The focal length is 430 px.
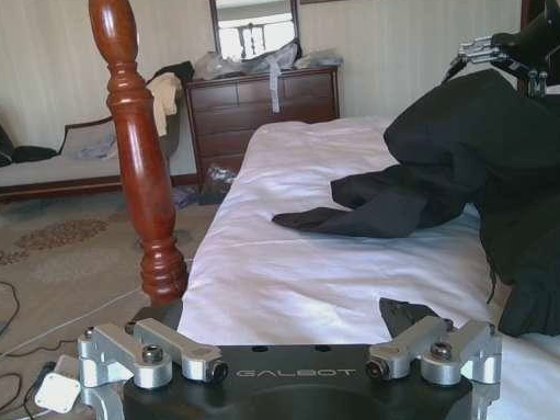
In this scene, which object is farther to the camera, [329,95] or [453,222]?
[329,95]

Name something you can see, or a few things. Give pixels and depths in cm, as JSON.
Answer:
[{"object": "clothes", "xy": [477, 148], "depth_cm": 46.1}]

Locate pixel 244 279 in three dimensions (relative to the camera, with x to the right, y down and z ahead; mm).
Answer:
(-37, 73, 455)

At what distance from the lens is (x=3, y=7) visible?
3.555 meters

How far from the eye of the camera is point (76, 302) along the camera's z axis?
1.848 m

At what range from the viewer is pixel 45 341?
1.563 metres

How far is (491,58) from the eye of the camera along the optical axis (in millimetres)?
606

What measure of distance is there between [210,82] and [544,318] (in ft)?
10.420

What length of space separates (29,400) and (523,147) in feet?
4.683

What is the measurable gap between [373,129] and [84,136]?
303.6 cm

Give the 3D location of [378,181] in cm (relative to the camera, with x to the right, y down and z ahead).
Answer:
(12.4, -3.6, 55.2)

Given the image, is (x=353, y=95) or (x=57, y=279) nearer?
(x=57, y=279)

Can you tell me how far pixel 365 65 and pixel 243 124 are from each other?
3.998 feet

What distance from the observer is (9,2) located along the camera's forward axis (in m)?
3.546

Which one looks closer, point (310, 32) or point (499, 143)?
point (499, 143)

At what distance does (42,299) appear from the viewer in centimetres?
190.0

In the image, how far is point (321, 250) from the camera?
512 mm

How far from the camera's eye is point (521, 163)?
0.440m
